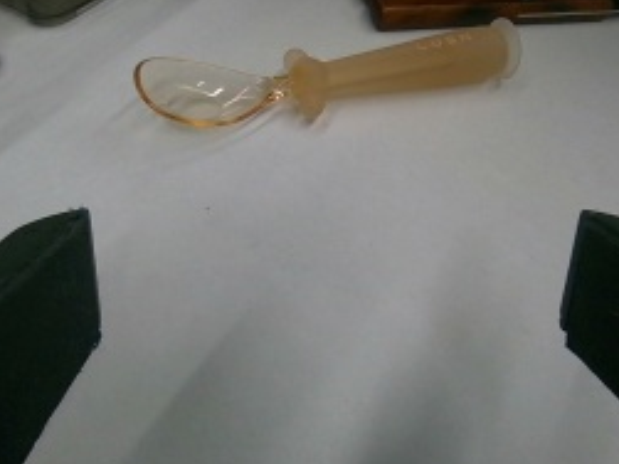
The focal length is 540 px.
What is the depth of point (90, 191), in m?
0.156
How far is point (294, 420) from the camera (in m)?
0.120
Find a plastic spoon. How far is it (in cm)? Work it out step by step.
Location: (200, 95)
Edges: (144, 98), (519, 57)
Size in the image = sqrt((519 - 144)**2 + (98 - 57)**2) = 377 px
Real size ~ 13.0 cm
Depth = focal length * real size / size in the image = 540 * 13.0 / 377 = 18.6 cm
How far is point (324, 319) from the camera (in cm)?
13.5
